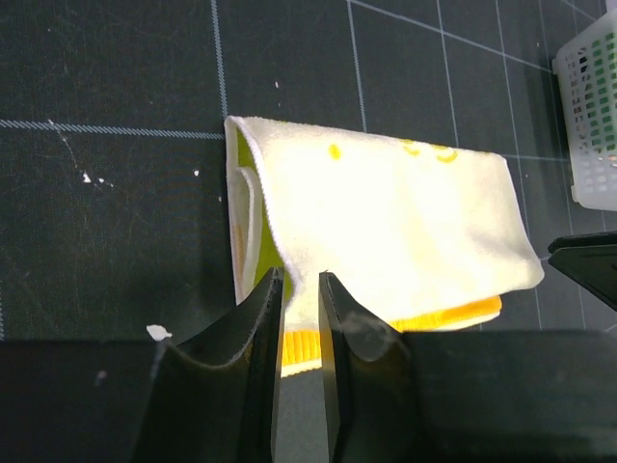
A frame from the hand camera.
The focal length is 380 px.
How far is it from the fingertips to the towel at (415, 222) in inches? 5.1 inches.
